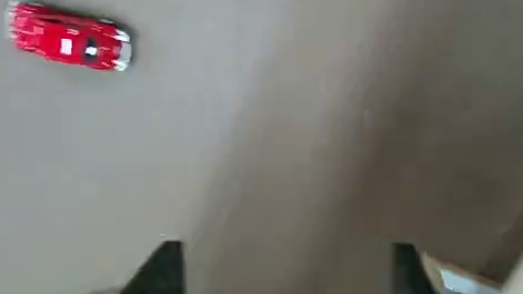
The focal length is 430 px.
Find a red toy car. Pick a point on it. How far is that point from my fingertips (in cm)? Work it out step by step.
Where the fingertips would meet: at (290, 255), depth ≈ 15.6 cm
Red toy car: at (70, 38), depth ≈ 37.8 cm
Ahead = object depth - fingertip depth = 37.8 - 15.6 = 22.2 cm
Right of the fingertips ≈ -20.6 cm
Down from the fingertips ≈ -11.9 cm
Distance = √(ahead² + right² + down²) = √(22.2² + (-20.6)² + (-11.9)²) = 32.5 cm
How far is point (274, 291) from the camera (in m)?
0.49
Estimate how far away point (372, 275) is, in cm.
47.3
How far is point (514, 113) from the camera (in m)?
0.40
